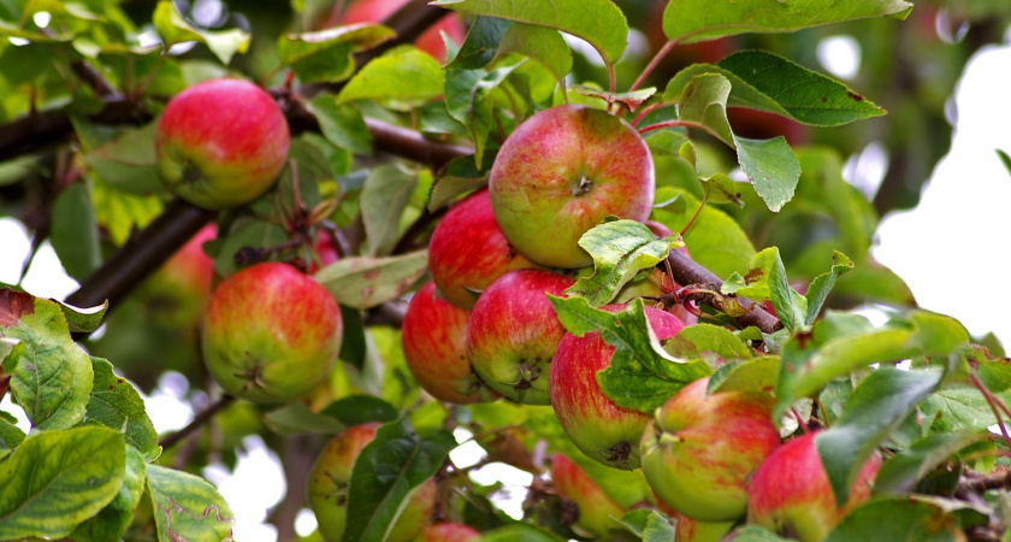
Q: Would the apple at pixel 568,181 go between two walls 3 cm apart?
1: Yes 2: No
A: 2
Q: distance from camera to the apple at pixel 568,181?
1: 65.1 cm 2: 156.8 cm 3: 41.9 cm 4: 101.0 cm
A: 1
